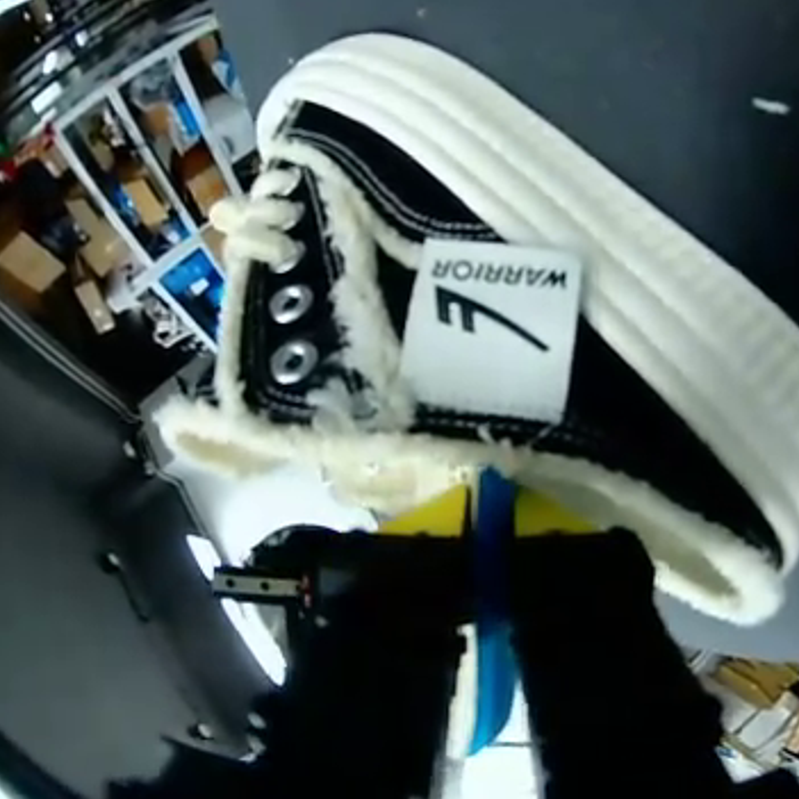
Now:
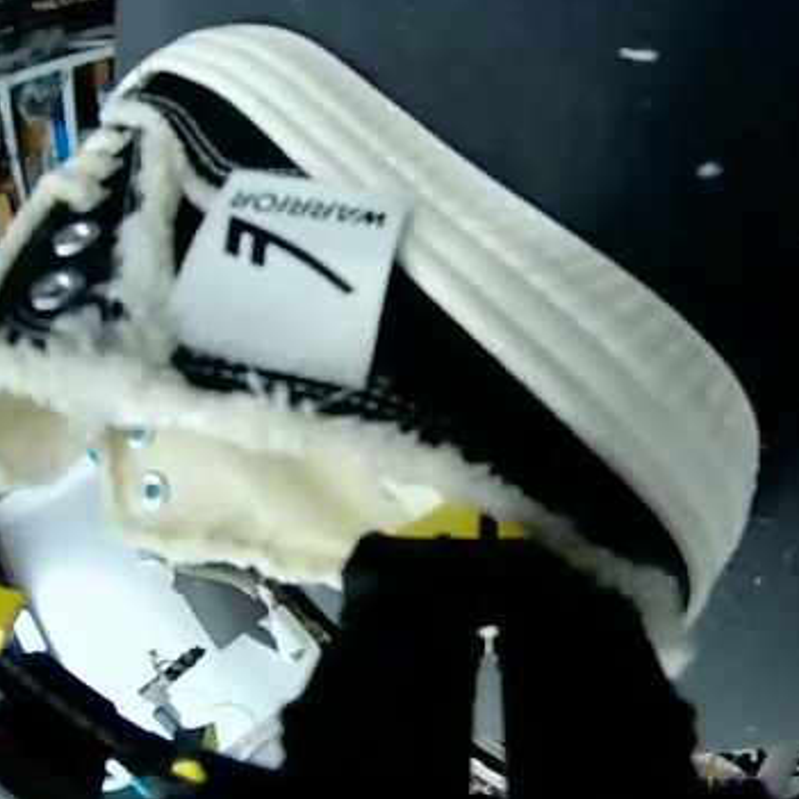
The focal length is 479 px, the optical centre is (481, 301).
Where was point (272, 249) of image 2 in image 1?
[477, 316]
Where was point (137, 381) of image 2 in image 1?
[397, 445]
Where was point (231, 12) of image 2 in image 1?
[359, 22]
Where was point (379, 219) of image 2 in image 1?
[561, 279]
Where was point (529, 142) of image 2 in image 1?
[680, 169]
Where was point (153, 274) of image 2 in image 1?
[380, 342]
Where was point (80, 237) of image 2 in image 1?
[295, 302]
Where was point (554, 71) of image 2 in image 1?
[695, 110]
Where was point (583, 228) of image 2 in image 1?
[733, 245]
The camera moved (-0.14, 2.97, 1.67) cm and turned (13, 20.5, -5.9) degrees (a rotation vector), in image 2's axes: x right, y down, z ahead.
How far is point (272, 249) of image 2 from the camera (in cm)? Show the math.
Same point in image 1: (477, 316)
Lens distortion: too large to triangulate
Estimated depth ≈ 7.2 cm
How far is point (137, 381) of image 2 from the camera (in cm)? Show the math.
Same point in image 1: (397, 445)
Lens distortion: too large to triangulate
Estimated depth ≈ 5.3 cm
